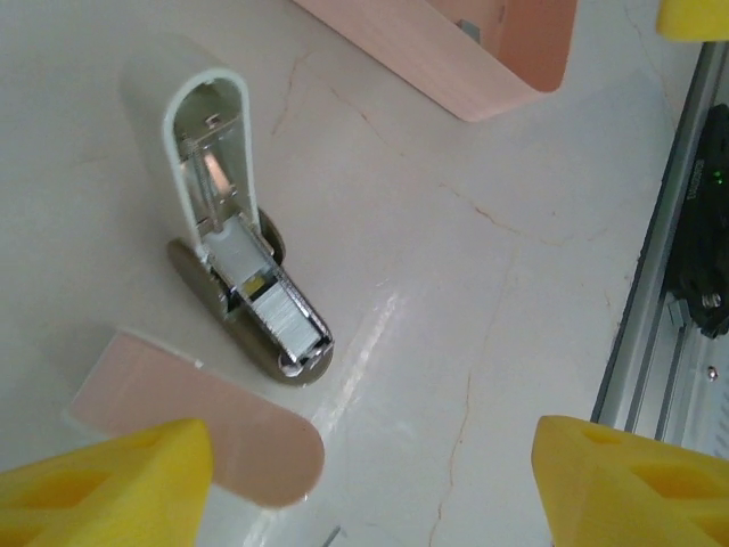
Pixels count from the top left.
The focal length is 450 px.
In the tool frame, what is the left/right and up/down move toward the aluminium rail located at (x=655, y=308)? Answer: Right: 185 millimeters, down: 73 millimeters.
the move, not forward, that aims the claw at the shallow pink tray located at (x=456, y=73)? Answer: Right: 36 millimeters, up: 66 millimeters.
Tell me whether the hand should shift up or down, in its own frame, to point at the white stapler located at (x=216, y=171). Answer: Up.
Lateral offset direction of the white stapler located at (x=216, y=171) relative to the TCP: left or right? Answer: Left.
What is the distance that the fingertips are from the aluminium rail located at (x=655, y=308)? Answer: Around 269 millimeters.
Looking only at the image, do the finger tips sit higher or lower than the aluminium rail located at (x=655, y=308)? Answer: Lower.
